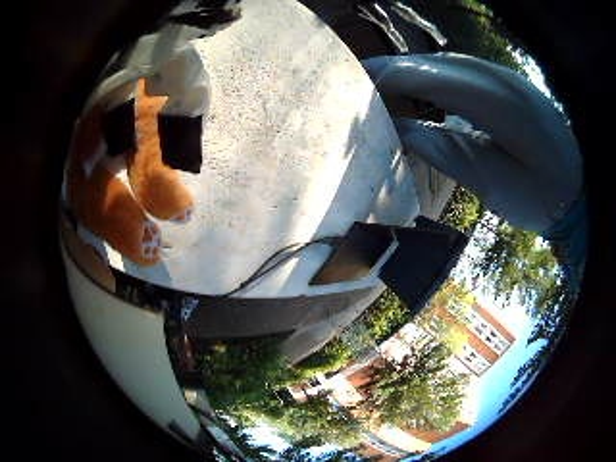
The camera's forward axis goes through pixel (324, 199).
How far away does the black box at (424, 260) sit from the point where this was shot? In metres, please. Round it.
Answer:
0.59
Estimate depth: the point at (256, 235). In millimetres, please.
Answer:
250
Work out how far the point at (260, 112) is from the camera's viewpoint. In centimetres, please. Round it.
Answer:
16
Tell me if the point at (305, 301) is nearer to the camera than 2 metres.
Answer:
Yes.
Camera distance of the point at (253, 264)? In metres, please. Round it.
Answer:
0.28
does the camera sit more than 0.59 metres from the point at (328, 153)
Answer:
No.
